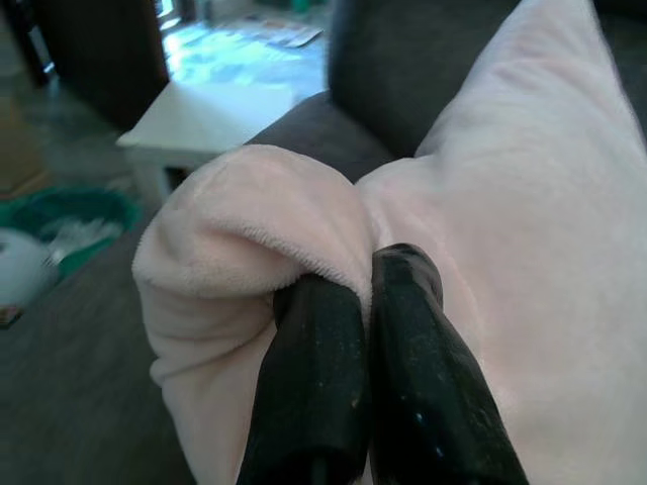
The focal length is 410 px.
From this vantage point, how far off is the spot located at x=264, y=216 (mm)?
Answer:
The depth is 77 millimetres.
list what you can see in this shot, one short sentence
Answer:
There's a black gripper, pink plush fabric, a dark grey sofa, a white table and a green container with something whitish in it.
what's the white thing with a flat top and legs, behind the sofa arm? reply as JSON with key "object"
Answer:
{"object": "small table"}
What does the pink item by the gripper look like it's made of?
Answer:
It looks like a soft, plush fabric.
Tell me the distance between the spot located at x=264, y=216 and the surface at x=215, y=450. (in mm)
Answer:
About 73 millimetres.
